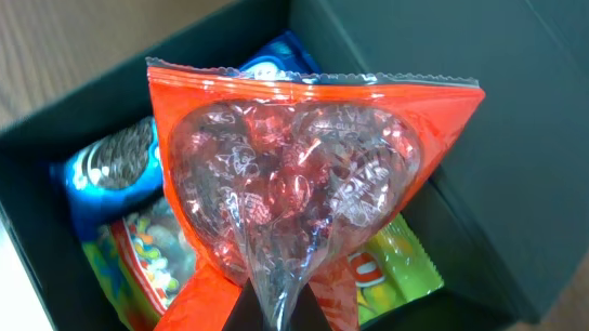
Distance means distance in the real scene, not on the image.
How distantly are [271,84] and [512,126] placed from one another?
157 mm

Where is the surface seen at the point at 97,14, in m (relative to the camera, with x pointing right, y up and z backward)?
(-0.145, 0.112, -0.249)

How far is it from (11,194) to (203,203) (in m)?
0.125

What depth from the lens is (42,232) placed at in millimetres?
167

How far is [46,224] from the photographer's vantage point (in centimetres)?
17.1

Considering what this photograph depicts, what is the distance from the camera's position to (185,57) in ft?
0.615

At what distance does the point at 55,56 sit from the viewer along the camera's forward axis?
243mm

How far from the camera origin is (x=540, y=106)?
0.221 metres

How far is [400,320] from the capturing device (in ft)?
0.677

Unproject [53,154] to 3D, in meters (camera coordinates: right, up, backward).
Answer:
(-0.140, 0.007, -0.194)

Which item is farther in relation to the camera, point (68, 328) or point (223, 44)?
point (223, 44)

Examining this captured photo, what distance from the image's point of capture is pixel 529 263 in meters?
0.164

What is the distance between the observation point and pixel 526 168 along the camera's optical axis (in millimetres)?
190

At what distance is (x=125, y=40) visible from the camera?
247 millimetres

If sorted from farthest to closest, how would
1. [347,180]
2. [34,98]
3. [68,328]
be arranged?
[34,98]
[68,328]
[347,180]

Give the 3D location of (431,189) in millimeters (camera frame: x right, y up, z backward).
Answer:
(63, -11, -167)

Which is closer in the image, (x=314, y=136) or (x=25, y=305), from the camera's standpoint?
(x=314, y=136)

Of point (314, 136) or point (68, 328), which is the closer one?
point (314, 136)

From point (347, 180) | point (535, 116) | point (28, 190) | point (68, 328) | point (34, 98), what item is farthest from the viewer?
point (34, 98)

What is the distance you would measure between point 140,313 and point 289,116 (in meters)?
0.158

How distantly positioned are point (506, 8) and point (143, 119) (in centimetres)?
25.1

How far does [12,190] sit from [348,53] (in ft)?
0.574

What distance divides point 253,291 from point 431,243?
0.145m
